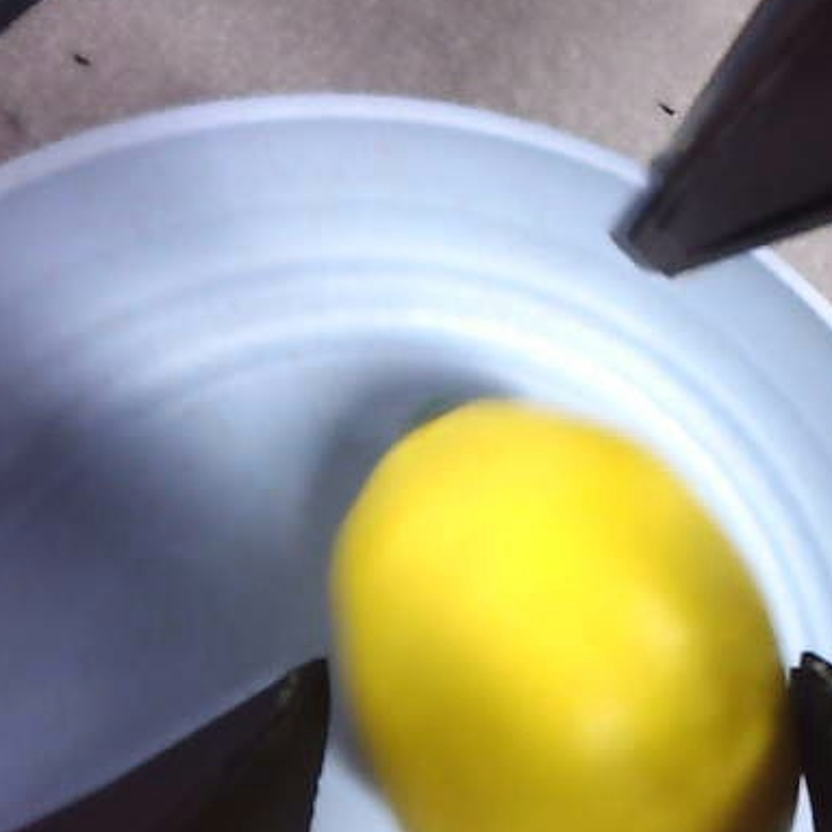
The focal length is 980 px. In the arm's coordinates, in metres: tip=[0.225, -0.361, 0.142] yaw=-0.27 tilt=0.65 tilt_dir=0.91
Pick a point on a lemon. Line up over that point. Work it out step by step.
Lemon: at (561, 683)
Where the gripper would land: (563, 689)
Error right in the picture: about -0.004 m
Error up in the picture: about 0.000 m
Picture right, in the arm's axes = (cos(yaw), sin(yaw)) = (cos(-0.27), sin(-0.27)) = (0.964, -0.267)
Picture up, in the arm's axes = (-sin(yaw), cos(yaw)) = (0.267, 0.964)
Move = error right * picture right + error up * picture up = -0.004 * (0.964, -0.267) + 0.000 * (0.267, 0.964) = (-0.004, 0.001) m
New position = tip + move = (0.225, -0.361) + (-0.004, 0.001) = (0.221, -0.360) m
Length of the move = sqrt((-0.004)^2 + 0.001^2) = 0.004 m
Lined up before the move (within 0.02 m)? 0.004 < 0.02, so yes
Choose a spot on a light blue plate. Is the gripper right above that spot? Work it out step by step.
Light blue plate: at (72, 405)
Where the gripper would land: (563, 689)
Error right in the picture: about -0.078 m
Error up in the picture: about 0.057 m
Picture right, in the arm's axes = (cos(yaw), sin(yaw)) = (cos(-0.27), sin(-0.27)) = (0.964, -0.267)
Picture up, in the arm's axes = (-sin(yaw), cos(yaw)) = (0.267, 0.964)
Move = error right * picture right + error up * picture up = -0.078 * (0.964, -0.267) + 0.057 * (0.267, 0.964) = (-0.060, 0.076) m
New position = tip + move = (0.225, -0.361) + (-0.060, 0.076) = (0.165, -0.285) m
Length of the move = sqrt((-0.060)^2 + 0.076^2) = 0.097 m
Lined up (within 0.02 m)? 0.097 >= 0.02, so no
